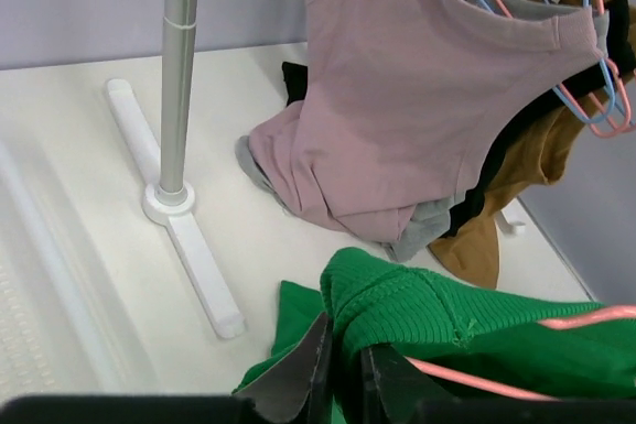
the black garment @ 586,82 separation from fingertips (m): 0.385
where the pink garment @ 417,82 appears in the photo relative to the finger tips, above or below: above
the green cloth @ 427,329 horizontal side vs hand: right
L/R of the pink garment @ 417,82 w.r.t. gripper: right
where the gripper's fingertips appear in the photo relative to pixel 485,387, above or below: above
